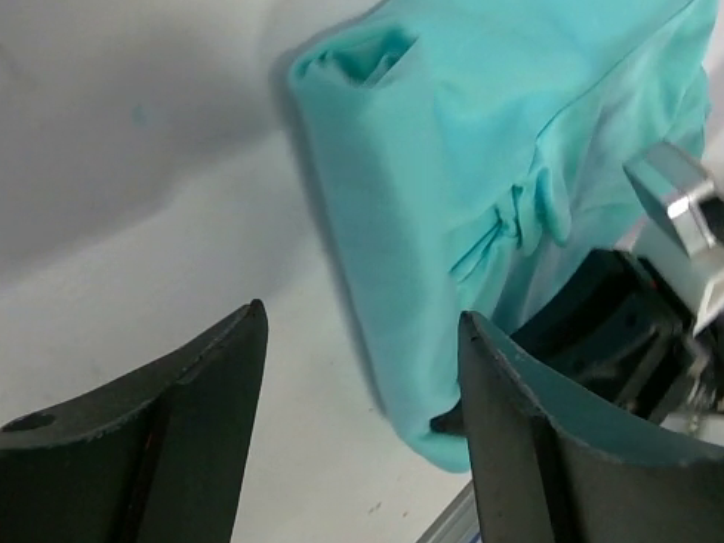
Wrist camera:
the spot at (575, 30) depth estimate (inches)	10.2
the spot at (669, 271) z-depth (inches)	10.2
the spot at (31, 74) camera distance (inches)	5.4
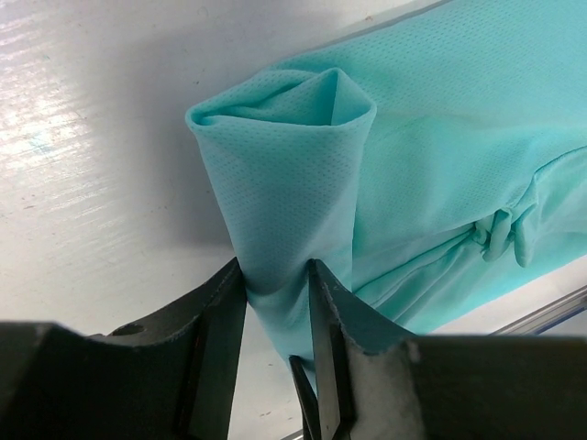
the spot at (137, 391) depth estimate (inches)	2.1
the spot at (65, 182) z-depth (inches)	4.3
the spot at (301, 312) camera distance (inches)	6.5
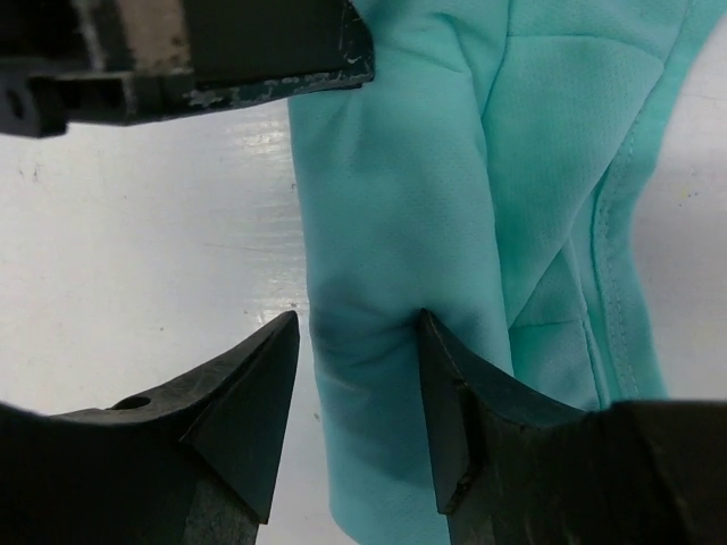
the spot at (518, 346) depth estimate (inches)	6.4
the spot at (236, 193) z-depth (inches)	7.0
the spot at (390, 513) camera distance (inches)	6.1
